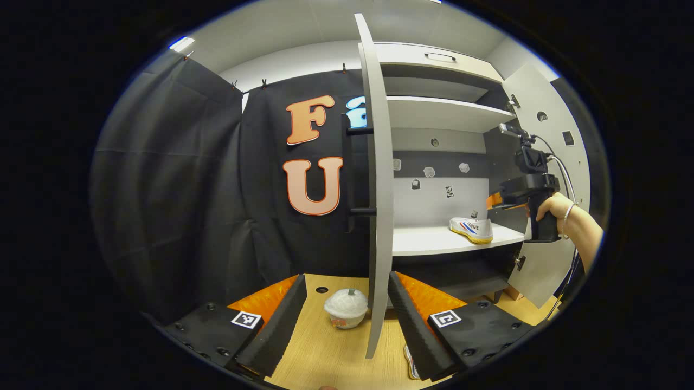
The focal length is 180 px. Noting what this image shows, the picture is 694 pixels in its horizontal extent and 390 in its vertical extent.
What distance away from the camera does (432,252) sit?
15.13 inches

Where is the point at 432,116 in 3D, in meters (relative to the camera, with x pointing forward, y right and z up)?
(0.502, 0.307, 0.328)

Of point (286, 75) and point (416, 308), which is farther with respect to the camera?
point (286, 75)

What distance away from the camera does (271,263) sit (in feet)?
2.96

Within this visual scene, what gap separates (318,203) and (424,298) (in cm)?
80.9

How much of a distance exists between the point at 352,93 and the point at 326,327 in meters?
1.25

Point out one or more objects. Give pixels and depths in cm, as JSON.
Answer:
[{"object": "small white lidded cup", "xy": [345, 307], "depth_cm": 42.6}, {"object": "shoe cabinet", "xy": [461, 116], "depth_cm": 45.4}]

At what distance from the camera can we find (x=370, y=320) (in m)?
0.45

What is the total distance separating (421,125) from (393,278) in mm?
687

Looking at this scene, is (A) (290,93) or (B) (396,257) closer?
(B) (396,257)

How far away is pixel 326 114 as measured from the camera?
2.761 ft

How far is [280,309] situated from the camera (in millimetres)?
85

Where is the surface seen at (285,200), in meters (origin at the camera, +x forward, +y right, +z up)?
(0.910, -0.335, -0.023)

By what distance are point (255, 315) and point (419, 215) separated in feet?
2.33

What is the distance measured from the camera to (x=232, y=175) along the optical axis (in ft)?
2.63

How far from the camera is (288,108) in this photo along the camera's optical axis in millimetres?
875

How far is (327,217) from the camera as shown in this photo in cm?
87.6
